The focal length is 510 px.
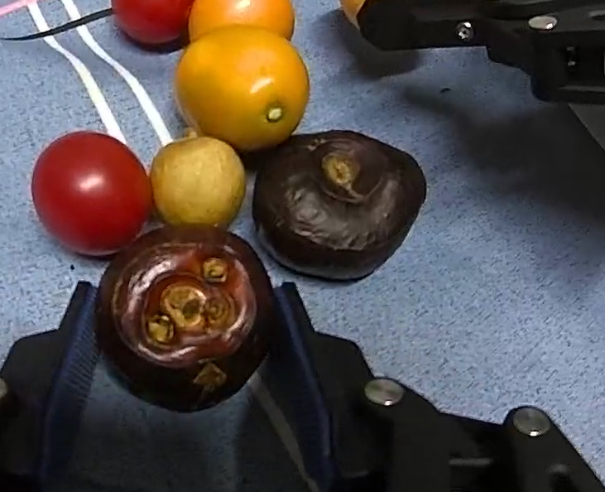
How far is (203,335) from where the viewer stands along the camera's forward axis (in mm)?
107

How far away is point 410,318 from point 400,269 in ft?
0.050

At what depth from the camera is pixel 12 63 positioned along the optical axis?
141 mm

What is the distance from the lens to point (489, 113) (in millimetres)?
187

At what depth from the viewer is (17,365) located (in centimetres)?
8.0

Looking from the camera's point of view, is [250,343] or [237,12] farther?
[237,12]

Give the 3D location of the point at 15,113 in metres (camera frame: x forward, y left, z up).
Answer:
(0.136, 0.088, 0.040)

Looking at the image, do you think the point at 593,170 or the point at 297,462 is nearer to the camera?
the point at 297,462

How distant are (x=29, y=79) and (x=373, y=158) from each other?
11.1cm

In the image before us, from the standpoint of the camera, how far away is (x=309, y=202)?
127 mm

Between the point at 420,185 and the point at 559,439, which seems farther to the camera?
the point at 420,185

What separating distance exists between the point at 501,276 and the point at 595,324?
0.138ft

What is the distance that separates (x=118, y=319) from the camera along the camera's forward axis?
10.4cm

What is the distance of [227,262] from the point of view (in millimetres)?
113

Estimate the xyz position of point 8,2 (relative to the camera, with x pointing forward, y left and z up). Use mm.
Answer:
(159, 114, 96)

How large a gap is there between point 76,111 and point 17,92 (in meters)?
0.022

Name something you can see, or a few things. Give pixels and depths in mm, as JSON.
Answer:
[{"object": "dark chestnut", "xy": [184, 319], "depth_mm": 107}]

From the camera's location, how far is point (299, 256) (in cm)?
12.7
